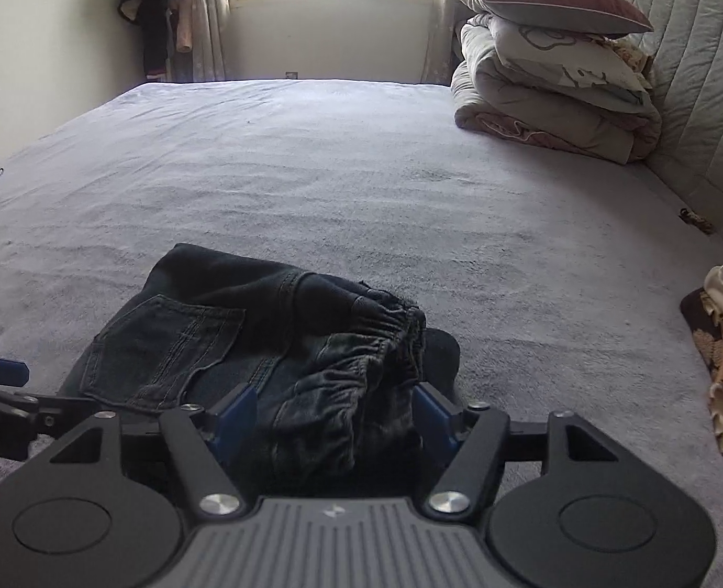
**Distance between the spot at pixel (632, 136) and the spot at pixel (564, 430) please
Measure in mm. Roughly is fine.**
Measured in 3D, the distance from the spot at pixel (632, 136) to the spot at pixel (564, 430) is 1029 millimeters.

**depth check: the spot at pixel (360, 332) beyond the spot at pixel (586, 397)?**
No

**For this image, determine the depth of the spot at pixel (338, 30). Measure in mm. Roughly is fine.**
The estimated depth of the spot at pixel (338, 30) from the camera is 2120 millimeters.

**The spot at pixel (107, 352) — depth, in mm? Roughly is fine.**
The estimated depth of the spot at pixel (107, 352) from the camera is 233 millimeters.

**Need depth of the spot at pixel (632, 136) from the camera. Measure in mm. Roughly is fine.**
The spot at pixel (632, 136) appears at a camera distance of 754 millimeters.

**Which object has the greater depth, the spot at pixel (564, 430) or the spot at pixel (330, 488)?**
Of the two, the spot at pixel (564, 430) and the spot at pixel (330, 488), the farther is the spot at pixel (330, 488).

